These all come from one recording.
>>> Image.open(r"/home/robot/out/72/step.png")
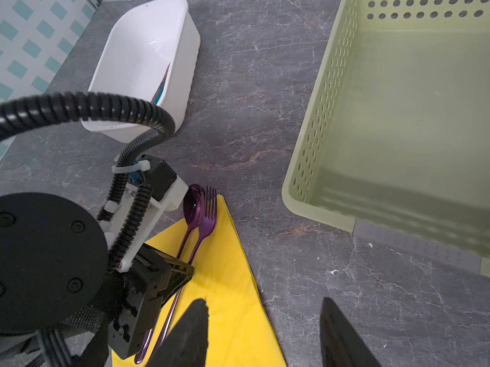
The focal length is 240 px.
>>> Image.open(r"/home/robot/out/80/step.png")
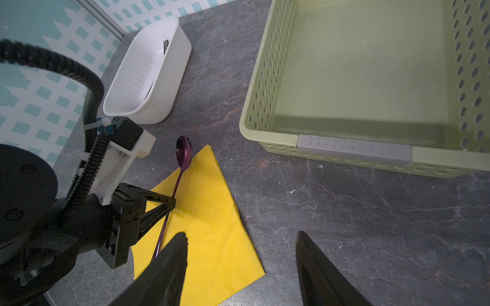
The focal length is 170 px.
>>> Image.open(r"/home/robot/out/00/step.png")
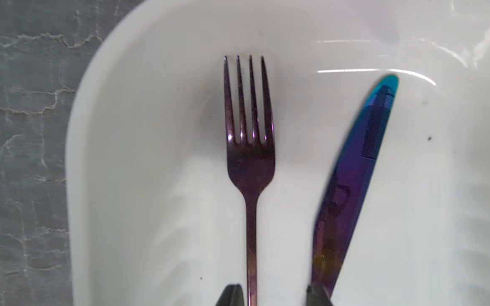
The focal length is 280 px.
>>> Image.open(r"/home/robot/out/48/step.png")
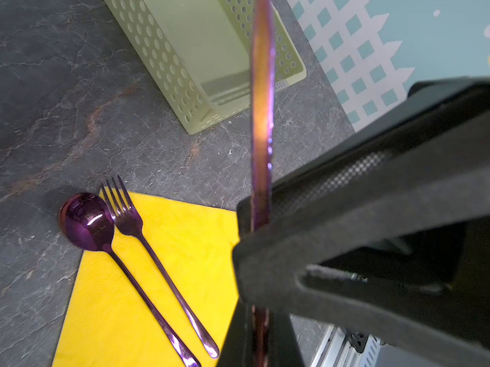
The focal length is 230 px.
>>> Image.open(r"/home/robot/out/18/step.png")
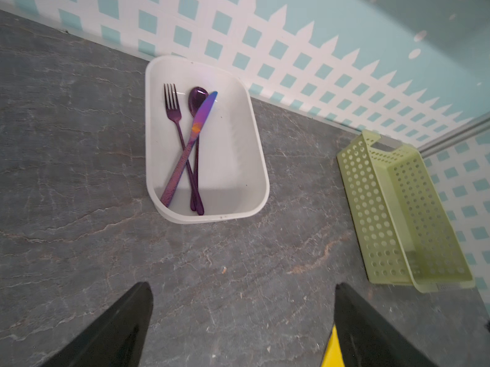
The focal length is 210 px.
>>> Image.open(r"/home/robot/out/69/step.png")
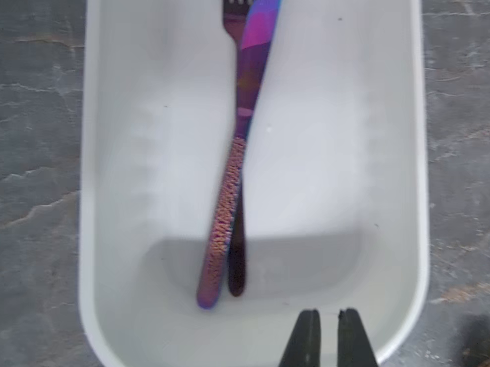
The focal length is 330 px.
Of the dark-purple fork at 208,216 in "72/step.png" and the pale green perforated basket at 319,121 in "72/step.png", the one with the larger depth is the dark-purple fork.
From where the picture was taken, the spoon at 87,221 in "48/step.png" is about 0.212 m away.
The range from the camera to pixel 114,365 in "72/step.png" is 0.309 m.
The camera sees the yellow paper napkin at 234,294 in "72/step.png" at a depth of 0.281 m.
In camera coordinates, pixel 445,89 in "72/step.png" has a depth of 0.260 m.
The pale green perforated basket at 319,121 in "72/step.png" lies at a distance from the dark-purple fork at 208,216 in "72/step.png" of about 0.177 m.
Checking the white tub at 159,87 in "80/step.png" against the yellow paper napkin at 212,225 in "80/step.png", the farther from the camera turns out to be the white tub.
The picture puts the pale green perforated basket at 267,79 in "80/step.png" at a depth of 0.230 m.
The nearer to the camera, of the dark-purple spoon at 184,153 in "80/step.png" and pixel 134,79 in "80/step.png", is the dark-purple spoon at 184,153 in "80/step.png".
